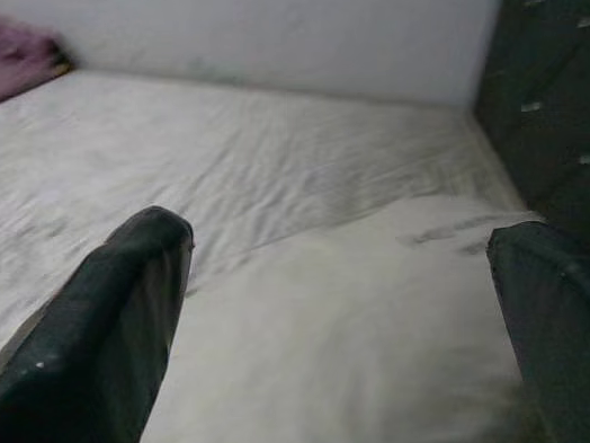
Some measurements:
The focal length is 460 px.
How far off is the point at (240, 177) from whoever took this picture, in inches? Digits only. 37.0
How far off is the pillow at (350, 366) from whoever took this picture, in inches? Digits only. 14.4
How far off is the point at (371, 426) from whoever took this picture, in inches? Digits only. 13.2
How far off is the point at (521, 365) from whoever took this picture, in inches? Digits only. 3.6
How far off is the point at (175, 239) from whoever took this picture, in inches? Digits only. 3.6
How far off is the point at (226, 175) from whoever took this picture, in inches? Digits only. 37.3
